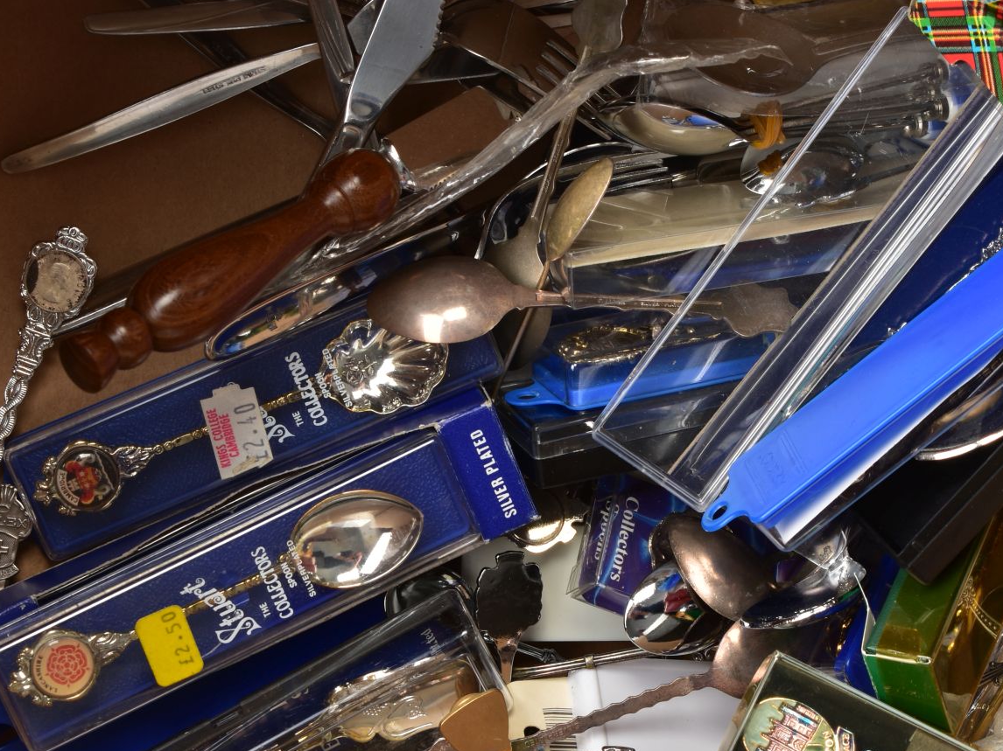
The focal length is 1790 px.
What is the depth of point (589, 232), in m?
0.450
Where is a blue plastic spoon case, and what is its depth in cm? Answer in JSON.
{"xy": [241, 552], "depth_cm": 44.8}
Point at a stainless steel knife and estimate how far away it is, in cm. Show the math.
Pixel: (160, 110)
Edge pixels: (6, 170), (315, 50)
Apparent size = sqrt((315 - 6)^2 + (170 - 50)^2) = 331 px
Actual size ≈ 8.5 cm
Depth = focal length * actual size / apparent size = 1790 * 8.5 / 331 = 46.0 cm
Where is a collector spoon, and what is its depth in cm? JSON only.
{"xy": [6, 512], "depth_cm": 46.4}
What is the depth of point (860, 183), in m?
0.435
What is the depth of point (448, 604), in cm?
47.5
